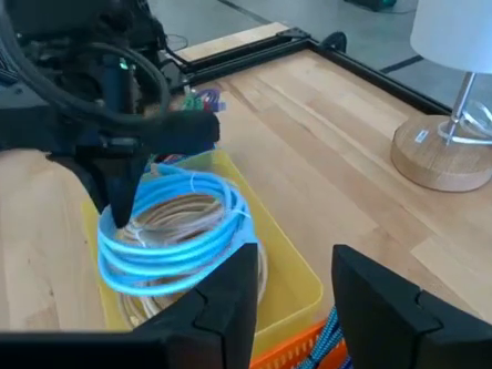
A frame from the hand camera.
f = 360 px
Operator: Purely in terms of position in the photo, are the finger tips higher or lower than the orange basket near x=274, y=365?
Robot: higher
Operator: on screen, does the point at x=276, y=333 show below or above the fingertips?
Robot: below
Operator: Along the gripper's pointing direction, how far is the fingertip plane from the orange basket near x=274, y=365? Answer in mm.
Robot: 137mm
